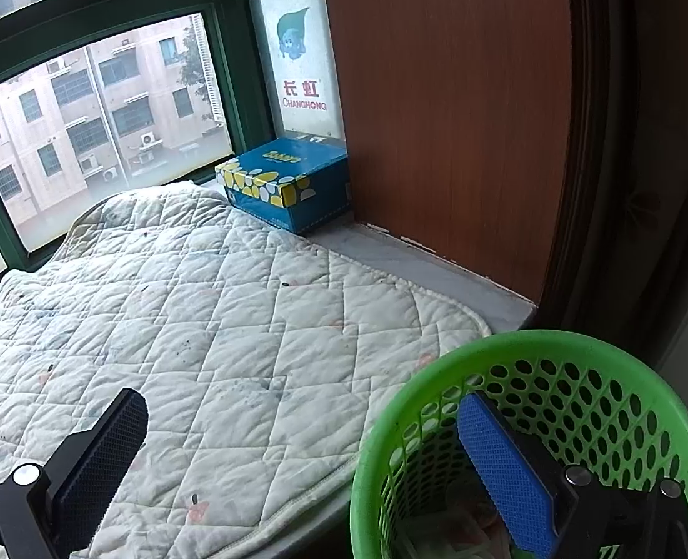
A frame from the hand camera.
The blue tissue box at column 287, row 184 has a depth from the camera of 50.9 centimetres.
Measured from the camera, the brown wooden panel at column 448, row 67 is 32.6 centimetres away.
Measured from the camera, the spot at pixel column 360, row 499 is 19.7 centimetres away.
